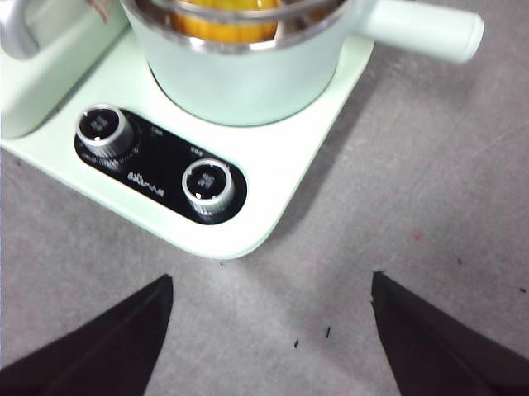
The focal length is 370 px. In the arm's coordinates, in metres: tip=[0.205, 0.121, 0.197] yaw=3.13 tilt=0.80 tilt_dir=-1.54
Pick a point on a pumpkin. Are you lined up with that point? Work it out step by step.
Pumpkin: at (229, 32)
Where the gripper would land if lowered vertically: (279, 331)
Gap right in the picture: about -0.025 m
Gap up in the picture: about 0.140 m
Picture right, in the arm's axes = (cos(yaw), sin(yaw)) = (cos(3.13), sin(3.13)) = (-1.000, 0.012)
Picture up, in the arm's axes = (-sin(yaw), cos(yaw)) = (-0.012, -1.000)
Move = gap right * picture right + gap up * picture up = -0.025 * (-1.000, 0.012) + 0.140 * (-0.012, -1.000) = (0.023, -0.140) m
Target = tip + move = (0.205, 0.121) + (0.023, -0.140) = (0.228, -0.019) m
Length of the move = sqrt(0.023^2 + (-0.140)^2) = 0.142 m
Lined up (within 0.02 m)? 0.142 >= 0.02, so no
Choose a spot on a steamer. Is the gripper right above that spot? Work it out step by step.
Steamer: at (248, 78)
Where the gripper would land if lowered vertically: (279, 331)
Gap right in the picture: about -0.017 m
Gap up in the picture: about 0.135 m
Picture right, in the arm's axes = (cos(yaw), sin(yaw)) = (cos(3.13), sin(3.13)) = (-1.000, 0.012)
Picture up, in the arm's axes = (-sin(yaw), cos(yaw)) = (-0.012, -1.000)
Move = gap right * picture right + gap up * picture up = -0.017 * (-1.000, 0.012) + 0.135 * (-0.012, -1.000) = (0.015, -0.135) m
Target = tip + move = (0.205, 0.121) + (0.015, -0.135) = (0.220, -0.014) m
Length of the move = sqrt(0.015^2 + (-0.135)^2) = 0.136 m
Lined up (within 0.02 m)? 0.136 >= 0.02, so no
